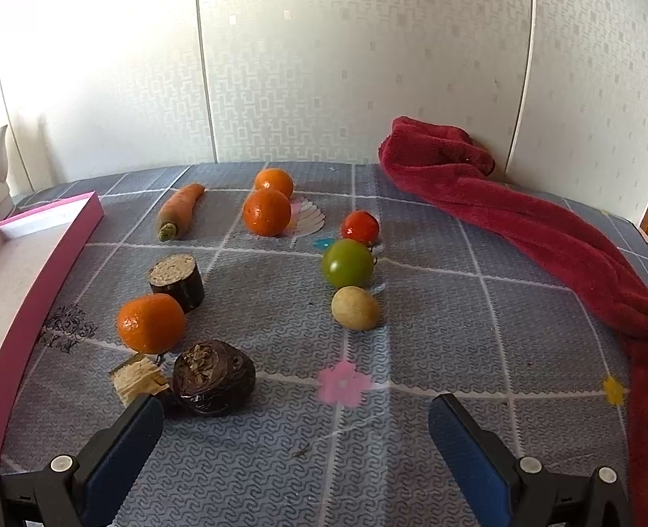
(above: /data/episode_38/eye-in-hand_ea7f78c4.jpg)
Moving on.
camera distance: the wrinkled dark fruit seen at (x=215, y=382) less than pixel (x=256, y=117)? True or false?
true
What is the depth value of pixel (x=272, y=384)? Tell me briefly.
About 163 mm.
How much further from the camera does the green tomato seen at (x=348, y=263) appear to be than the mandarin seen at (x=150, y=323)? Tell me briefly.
52 mm more distance.
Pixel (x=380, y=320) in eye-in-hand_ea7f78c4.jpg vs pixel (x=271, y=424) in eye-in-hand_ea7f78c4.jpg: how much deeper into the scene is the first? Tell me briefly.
Looks like 55 mm.
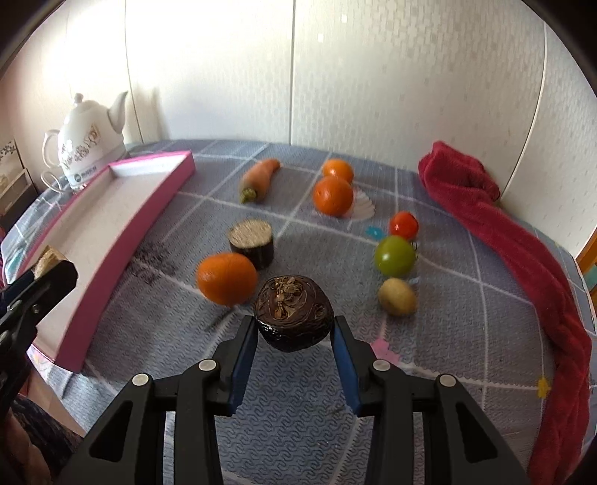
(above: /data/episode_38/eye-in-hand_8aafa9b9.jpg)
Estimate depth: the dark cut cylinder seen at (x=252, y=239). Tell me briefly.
Around 168 mm.
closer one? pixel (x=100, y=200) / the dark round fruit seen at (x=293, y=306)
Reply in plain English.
The dark round fruit seen at (x=293, y=306), by the look of it.
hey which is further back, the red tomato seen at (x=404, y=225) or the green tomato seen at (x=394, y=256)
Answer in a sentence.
That would be the red tomato.
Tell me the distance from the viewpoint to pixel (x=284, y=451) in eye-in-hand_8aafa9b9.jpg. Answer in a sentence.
It's 98 mm away.
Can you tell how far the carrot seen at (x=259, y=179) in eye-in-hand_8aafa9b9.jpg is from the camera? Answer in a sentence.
The depth is 225 mm.
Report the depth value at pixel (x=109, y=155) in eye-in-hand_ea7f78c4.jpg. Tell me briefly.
Estimated at 388 mm.
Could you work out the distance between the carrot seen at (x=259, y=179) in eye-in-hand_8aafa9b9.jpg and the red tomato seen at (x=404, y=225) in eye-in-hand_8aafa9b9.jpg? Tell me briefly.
150 mm
